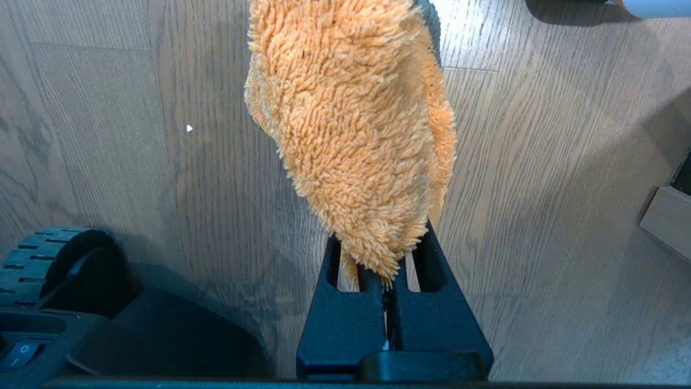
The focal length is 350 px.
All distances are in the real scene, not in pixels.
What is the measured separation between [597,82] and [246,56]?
1.297 feet

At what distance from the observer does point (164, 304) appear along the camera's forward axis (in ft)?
1.44

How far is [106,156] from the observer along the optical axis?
42.3 centimetres

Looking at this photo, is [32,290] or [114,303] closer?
[32,290]

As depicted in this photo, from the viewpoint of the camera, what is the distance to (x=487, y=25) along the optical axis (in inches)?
14.37

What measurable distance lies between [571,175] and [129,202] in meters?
0.57

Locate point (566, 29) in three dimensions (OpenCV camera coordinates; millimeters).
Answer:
(238, -177, 367)

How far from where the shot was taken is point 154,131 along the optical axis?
0.41m

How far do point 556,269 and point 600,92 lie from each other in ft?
0.83

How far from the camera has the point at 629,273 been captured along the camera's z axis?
0.50 m

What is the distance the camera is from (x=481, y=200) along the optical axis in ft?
1.49

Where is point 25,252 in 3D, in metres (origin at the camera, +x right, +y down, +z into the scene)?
(-0.343, 0.061, 0.370)

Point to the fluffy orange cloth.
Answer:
[351, 124]

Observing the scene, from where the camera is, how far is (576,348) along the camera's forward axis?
57.3 cm

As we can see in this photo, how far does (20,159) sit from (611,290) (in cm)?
83.4

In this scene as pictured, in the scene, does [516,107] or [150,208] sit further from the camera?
[150,208]

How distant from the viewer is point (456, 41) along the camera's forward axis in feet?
1.22

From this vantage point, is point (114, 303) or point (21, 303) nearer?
point (21, 303)
